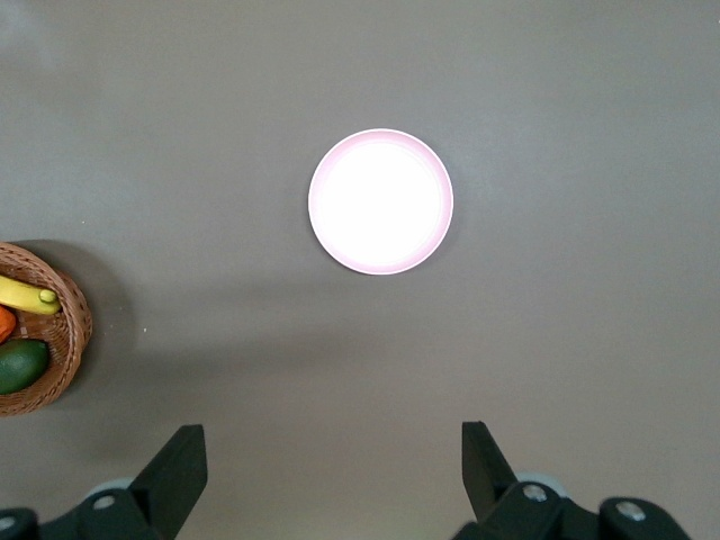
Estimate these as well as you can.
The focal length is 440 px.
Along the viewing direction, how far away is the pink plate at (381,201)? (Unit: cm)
59.9 centimetres.
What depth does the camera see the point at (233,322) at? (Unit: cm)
63.5 centimetres.
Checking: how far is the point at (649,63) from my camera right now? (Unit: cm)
57.7 centimetres.
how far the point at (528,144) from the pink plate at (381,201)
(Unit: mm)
215 millimetres.
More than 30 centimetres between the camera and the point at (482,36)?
Yes.
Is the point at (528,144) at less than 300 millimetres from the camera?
No.
